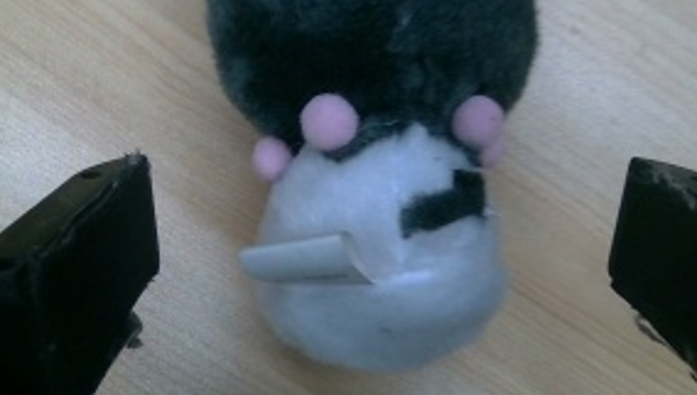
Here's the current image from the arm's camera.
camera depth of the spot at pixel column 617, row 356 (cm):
15.4
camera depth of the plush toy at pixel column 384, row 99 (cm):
9.8
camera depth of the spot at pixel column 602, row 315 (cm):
15.3
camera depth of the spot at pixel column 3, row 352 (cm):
6.4
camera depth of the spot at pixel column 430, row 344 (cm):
10.0
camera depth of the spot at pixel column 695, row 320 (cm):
7.9
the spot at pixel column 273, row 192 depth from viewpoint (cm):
10.6
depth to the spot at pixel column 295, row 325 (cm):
9.9
